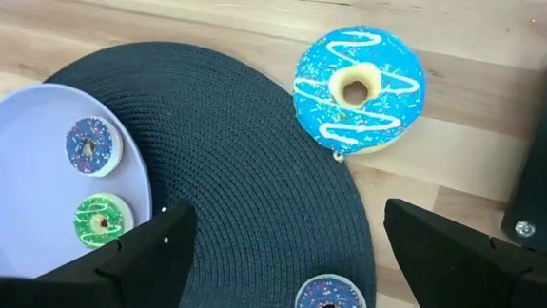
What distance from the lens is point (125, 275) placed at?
0.194ft

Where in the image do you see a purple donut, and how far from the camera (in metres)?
(89,144), 0.240 metres

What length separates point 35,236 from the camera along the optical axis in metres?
0.27

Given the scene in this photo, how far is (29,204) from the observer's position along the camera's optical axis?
271mm

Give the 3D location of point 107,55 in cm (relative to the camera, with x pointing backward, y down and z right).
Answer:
(-25.8, -8.4, -14.3)

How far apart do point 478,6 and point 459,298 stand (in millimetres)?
209

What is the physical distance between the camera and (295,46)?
23.1cm

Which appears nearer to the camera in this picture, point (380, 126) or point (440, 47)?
point (380, 126)

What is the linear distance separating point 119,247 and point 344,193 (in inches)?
6.94

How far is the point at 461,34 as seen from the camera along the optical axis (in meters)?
0.21

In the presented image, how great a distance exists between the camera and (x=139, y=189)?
24.1cm

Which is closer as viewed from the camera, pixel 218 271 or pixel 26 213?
pixel 218 271

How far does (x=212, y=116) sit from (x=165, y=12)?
98 millimetres

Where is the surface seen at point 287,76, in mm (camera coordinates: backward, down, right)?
(-233, -58, 10)

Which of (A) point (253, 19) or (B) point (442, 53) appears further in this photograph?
(A) point (253, 19)

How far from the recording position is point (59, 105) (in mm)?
254

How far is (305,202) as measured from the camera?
227mm

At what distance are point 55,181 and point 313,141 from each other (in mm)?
229

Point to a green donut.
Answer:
(101, 221)
